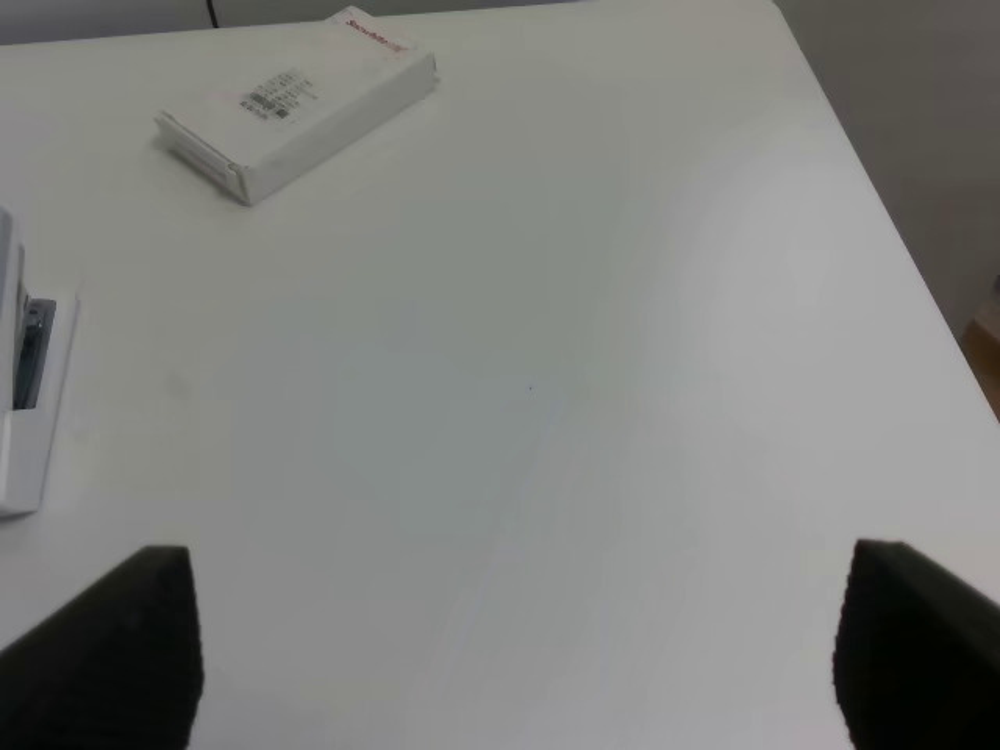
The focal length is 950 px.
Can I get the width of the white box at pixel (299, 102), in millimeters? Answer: 70 mm
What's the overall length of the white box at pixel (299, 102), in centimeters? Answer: 14.8 cm
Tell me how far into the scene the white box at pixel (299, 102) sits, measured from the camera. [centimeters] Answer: 54.8 cm
